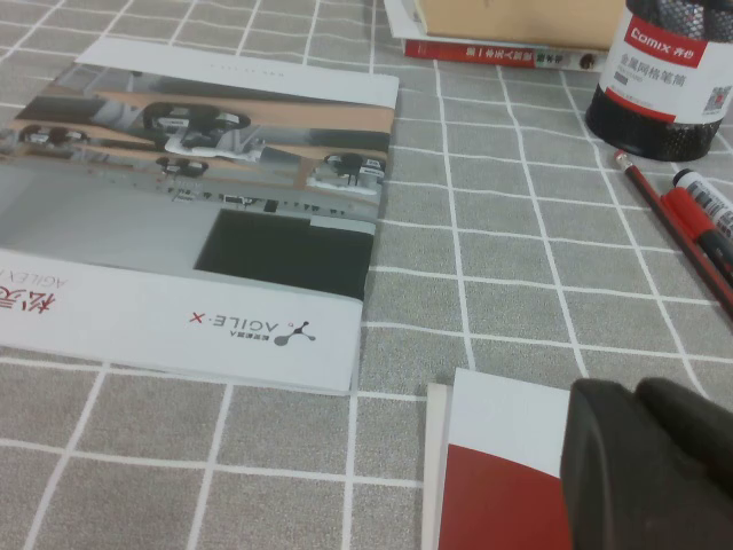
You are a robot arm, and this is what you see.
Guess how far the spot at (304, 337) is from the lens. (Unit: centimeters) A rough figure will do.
29 cm

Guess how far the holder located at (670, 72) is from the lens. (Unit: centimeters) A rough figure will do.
41 cm

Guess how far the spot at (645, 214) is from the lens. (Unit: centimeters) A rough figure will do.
39 cm

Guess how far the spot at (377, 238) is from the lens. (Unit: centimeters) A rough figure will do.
35 cm

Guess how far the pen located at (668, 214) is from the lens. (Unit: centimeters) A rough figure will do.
39 cm

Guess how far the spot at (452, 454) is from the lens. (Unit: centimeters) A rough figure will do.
25 cm

